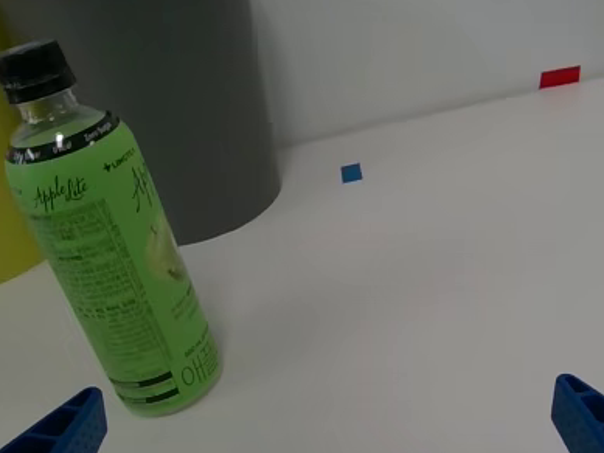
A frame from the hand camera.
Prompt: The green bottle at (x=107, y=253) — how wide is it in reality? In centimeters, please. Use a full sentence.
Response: The green bottle at (x=107, y=253) measures 6.1 centimeters across.

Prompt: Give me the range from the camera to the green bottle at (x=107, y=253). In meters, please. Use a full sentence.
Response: From the lens, the green bottle at (x=107, y=253) is about 0.294 meters away.

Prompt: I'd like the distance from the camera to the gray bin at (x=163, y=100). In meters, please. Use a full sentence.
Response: Along the camera's viewing axis, the gray bin at (x=163, y=100) is 0.453 meters out.

